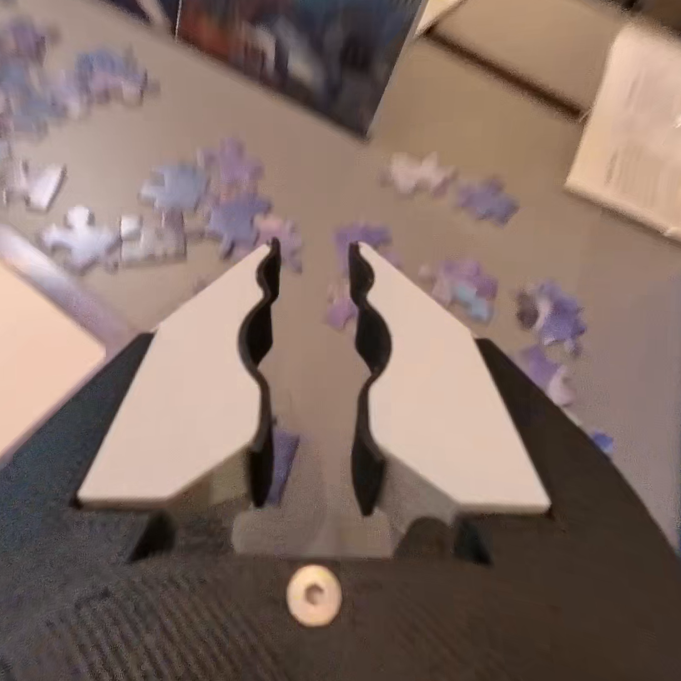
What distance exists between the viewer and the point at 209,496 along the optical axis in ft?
0.226

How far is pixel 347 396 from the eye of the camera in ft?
0.674

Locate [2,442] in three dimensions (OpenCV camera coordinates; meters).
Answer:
(-0.132, 0.039, 0.174)

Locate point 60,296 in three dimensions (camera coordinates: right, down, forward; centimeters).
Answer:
(-13.0, -2.1, 19.9)

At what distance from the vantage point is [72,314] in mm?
197

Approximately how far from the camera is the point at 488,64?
12.61 inches

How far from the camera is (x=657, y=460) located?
22.0 centimetres

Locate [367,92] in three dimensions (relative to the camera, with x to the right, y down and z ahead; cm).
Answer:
(1.5, -14.8, 24.9)

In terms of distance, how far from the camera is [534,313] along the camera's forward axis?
24.0 cm

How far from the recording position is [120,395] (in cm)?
7.9

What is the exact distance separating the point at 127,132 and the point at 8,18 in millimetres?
135

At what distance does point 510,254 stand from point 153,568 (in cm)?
24.2

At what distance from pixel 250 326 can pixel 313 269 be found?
0.135 m

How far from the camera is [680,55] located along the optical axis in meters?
0.358

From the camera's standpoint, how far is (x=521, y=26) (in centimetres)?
34.7
